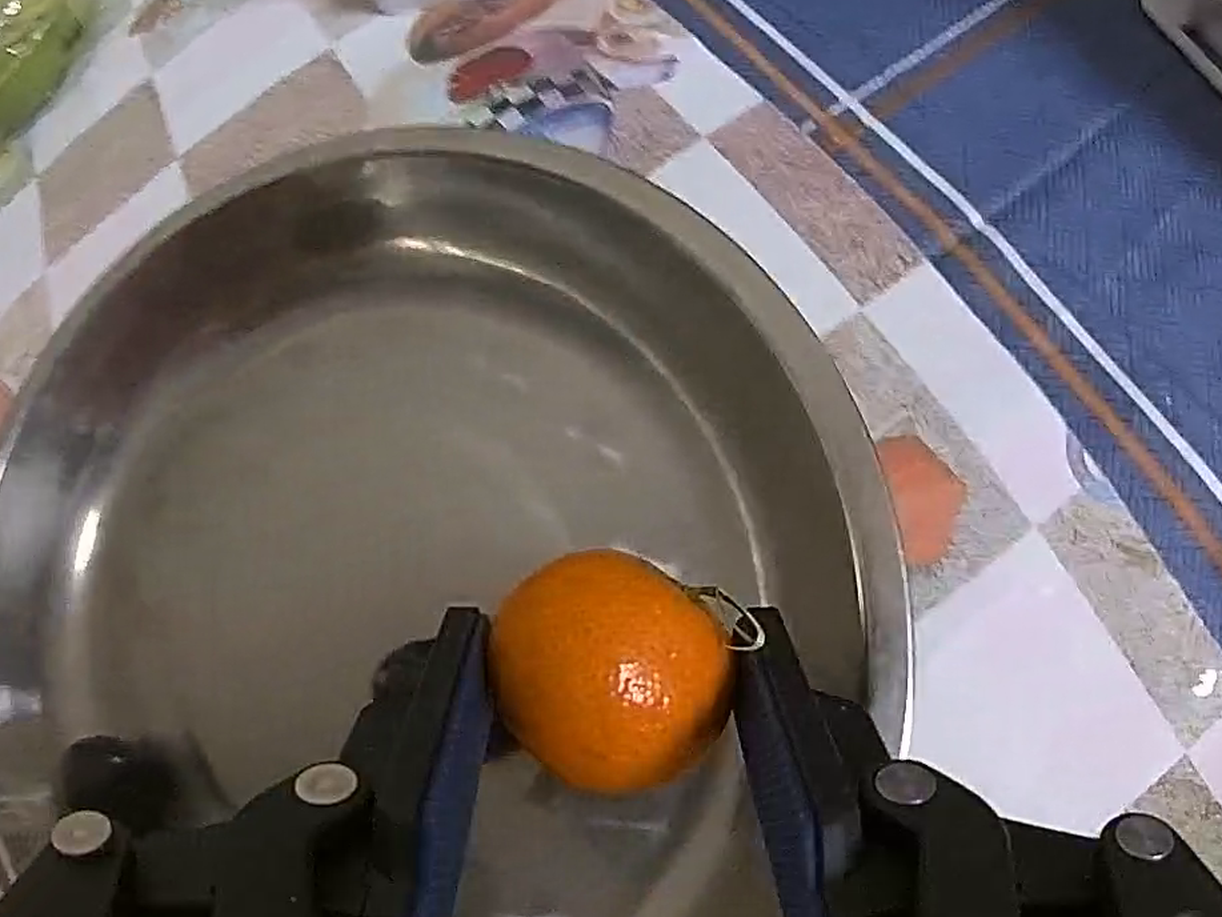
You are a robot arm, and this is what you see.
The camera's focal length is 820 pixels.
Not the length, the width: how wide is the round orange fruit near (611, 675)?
3.5 cm.
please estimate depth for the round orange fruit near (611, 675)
10.3 cm.
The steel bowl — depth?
19.5 cm.
